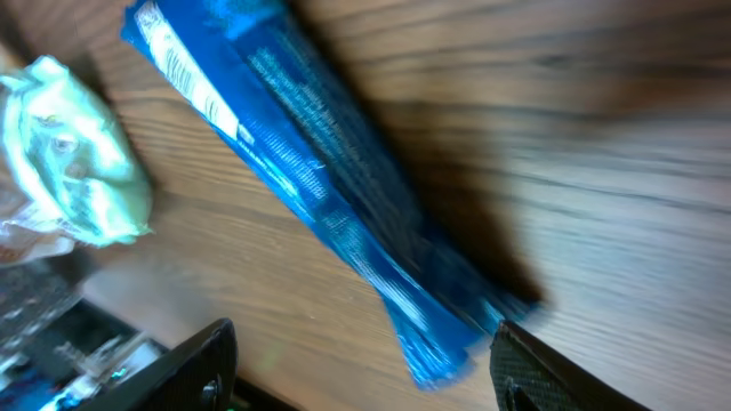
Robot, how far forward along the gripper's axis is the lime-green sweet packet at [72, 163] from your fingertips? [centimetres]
13.7 cm

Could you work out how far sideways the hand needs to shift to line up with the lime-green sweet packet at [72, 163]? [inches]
6.9 in left

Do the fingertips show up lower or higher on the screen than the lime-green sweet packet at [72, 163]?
lower

